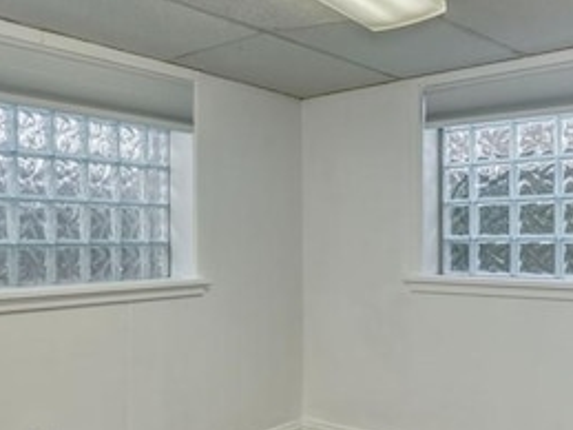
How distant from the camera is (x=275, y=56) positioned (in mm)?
3382

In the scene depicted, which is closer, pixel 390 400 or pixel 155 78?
pixel 155 78

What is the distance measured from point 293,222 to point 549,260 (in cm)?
140

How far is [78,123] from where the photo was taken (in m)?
3.04

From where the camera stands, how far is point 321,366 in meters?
4.30

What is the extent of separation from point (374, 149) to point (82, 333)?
209cm

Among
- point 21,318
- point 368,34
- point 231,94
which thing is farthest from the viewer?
point 231,94

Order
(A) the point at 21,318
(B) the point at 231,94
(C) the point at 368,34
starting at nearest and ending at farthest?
(A) the point at 21,318 → (C) the point at 368,34 → (B) the point at 231,94

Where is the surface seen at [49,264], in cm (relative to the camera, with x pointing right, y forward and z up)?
(-107, 285, -22)

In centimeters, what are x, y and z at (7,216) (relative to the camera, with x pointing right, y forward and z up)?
(-119, 268, 0)

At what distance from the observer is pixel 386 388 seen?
4.06 m

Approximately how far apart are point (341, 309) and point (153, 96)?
1.80 meters

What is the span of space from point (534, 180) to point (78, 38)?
2400 mm

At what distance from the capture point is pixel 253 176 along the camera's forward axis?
13.1 feet

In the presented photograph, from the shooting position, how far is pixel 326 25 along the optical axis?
293cm

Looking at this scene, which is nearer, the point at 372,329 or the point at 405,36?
the point at 405,36

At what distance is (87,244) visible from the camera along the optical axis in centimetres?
305

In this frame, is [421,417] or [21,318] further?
[421,417]

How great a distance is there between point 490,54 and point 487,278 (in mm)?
1134

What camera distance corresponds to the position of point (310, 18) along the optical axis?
2.83 meters

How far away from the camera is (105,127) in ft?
10.5

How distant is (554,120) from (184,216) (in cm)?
191

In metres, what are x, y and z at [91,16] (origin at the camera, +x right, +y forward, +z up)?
(-0.79, 2.63, 0.81)
